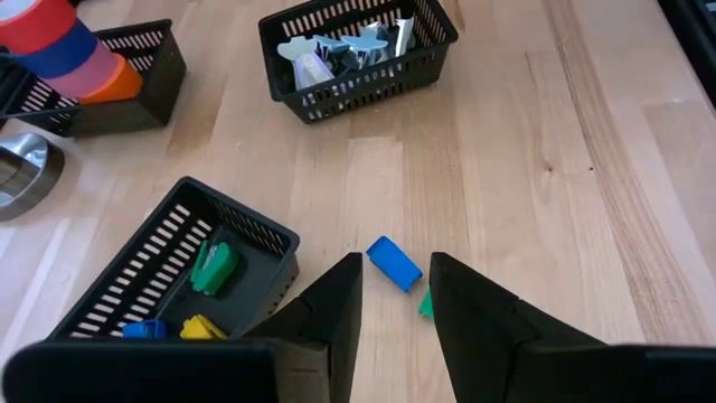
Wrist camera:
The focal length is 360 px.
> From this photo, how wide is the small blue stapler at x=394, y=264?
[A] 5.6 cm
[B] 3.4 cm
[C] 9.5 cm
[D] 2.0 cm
D
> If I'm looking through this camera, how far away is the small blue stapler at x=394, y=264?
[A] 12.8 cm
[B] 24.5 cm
B
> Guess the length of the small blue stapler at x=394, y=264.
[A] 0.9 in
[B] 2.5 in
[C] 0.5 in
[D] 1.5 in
D
